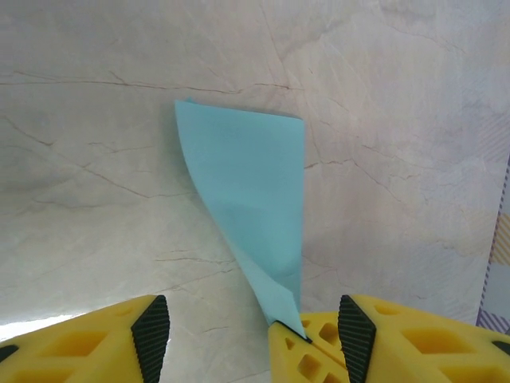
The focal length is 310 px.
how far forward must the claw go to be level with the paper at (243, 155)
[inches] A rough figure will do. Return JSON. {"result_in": 4}
